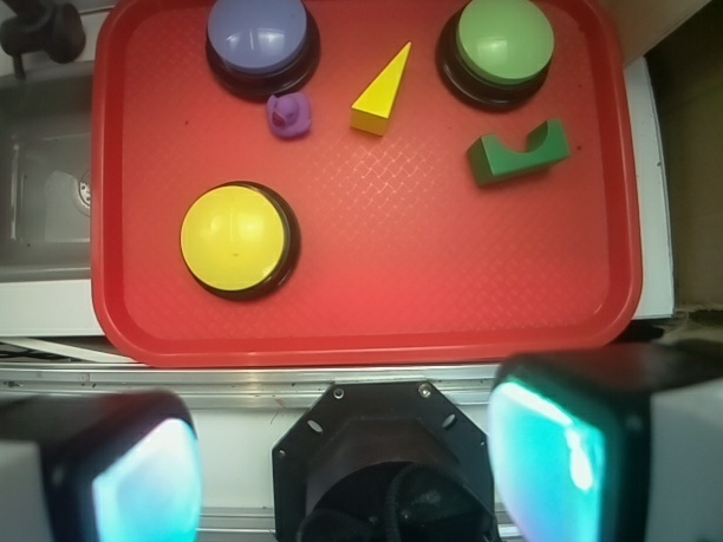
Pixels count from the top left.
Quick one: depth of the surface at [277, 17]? Around 10.3 inches.
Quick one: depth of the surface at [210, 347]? Around 10.9 inches.
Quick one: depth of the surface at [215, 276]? Around 10.0 inches.
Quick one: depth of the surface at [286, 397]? Around 11.0 inches.
